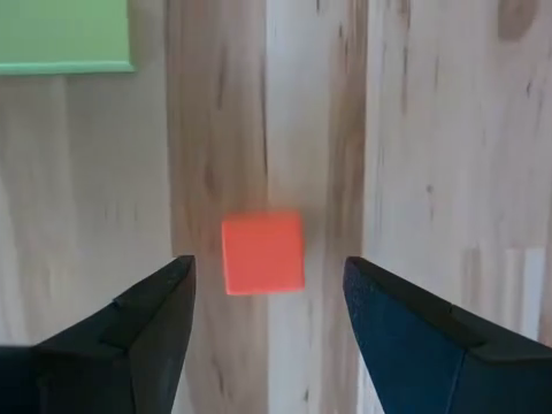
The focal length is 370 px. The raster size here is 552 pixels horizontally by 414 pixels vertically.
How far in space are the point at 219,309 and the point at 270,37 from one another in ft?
0.414

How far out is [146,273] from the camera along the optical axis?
0.556 feet

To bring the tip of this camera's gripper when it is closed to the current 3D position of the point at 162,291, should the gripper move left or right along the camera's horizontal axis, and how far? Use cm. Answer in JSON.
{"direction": "left", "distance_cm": 2.5}

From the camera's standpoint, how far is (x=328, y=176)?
0.173 metres

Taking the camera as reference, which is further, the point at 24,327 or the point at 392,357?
the point at 24,327

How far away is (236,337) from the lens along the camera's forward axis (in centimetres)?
17.7

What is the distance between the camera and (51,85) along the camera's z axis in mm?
155

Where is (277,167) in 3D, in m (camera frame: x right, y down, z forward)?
(0.000, -0.018, 0.170)

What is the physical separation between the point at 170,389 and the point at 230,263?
67 millimetres

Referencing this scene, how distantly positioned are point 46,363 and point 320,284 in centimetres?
15.1

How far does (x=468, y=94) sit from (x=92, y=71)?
16.7 cm

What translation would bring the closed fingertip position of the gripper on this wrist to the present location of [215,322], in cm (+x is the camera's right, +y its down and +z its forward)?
(-2.9, 3.5, 6.6)

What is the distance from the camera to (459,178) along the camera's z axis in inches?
7.08

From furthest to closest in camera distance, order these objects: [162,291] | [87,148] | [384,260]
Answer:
[384,260] > [87,148] > [162,291]

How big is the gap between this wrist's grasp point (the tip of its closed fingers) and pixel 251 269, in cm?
3.7

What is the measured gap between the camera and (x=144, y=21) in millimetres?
157

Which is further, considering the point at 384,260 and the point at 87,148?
the point at 384,260

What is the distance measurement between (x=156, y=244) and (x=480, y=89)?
0.163 meters

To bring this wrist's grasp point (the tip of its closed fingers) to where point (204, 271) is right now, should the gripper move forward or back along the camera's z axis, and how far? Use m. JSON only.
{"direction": "forward", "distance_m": 0.062}

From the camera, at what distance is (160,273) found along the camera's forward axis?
0.090 m

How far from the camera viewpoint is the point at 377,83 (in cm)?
17.1

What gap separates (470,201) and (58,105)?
19.4 cm

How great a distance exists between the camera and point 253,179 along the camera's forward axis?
0.170 metres

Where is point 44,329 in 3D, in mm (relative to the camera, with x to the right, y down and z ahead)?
(-111, 59, 167)

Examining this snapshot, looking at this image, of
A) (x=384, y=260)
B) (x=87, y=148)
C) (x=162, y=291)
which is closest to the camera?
(x=162, y=291)

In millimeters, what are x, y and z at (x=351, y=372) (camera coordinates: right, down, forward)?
(37, 81, 185)

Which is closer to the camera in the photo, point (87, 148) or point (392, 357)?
point (392, 357)
